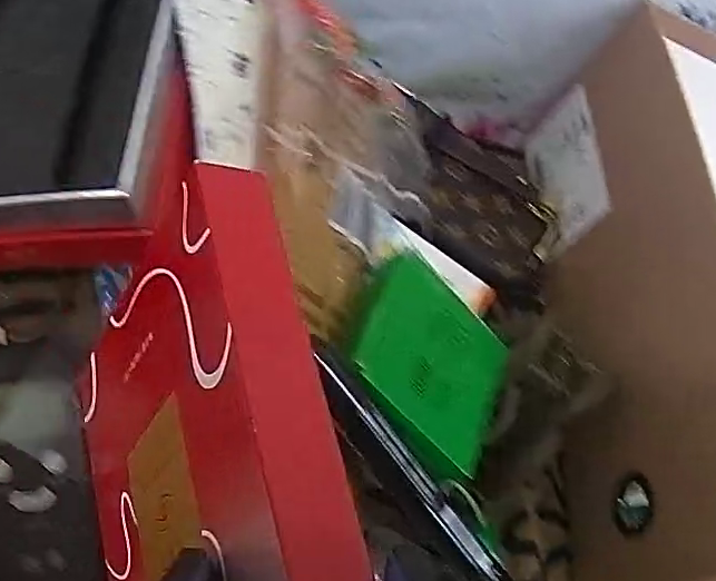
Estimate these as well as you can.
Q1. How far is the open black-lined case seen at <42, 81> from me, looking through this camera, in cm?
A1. 24.1 cm from the camera.

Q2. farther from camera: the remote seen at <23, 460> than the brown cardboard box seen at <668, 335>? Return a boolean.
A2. False

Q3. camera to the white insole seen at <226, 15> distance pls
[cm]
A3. It's 26.1 cm away.

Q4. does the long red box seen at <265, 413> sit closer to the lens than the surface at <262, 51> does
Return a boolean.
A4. True

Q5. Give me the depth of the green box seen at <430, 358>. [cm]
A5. About 28.7 cm from the camera.

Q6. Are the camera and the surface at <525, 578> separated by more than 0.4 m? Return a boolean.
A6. False

